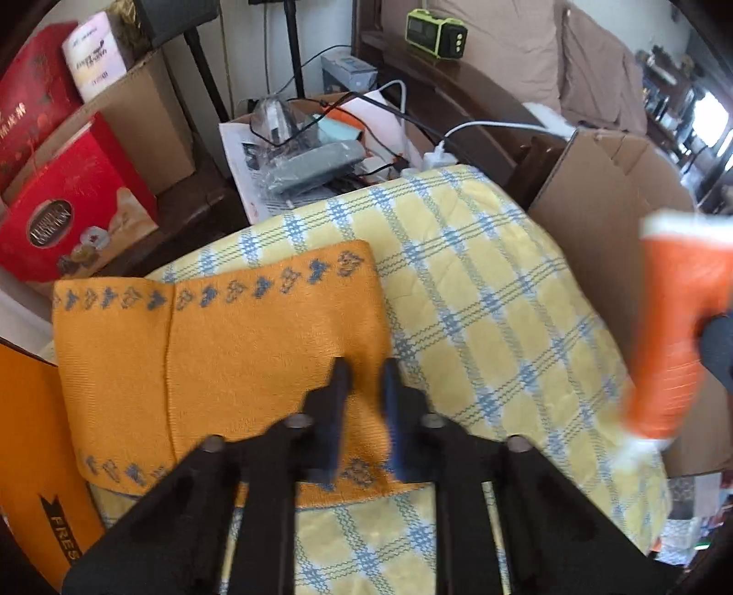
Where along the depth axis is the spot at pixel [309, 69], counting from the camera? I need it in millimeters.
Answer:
about 651 millimeters
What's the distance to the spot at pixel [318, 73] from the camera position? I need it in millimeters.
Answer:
about 678 millimeters
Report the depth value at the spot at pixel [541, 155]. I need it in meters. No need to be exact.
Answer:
about 0.27 meters
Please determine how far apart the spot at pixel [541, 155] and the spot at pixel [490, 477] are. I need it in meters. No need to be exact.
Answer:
about 0.35 meters
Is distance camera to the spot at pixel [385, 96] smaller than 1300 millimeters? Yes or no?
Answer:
yes
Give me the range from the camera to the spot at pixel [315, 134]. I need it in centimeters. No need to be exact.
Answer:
about 42 centimeters
